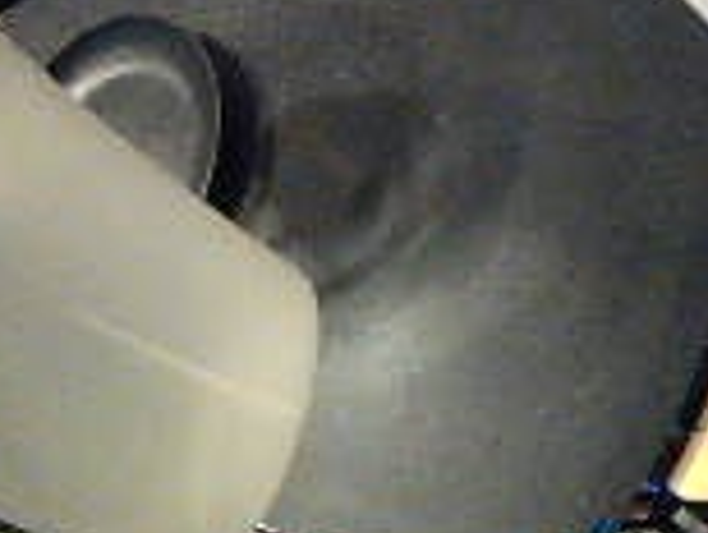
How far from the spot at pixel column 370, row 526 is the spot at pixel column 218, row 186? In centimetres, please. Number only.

34.2

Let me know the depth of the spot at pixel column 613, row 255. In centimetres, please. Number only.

28.2

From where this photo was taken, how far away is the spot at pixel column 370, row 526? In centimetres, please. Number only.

28.3

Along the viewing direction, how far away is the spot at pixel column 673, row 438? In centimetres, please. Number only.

27.3

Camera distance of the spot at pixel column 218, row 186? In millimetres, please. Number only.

298

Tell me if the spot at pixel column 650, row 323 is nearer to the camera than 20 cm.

No

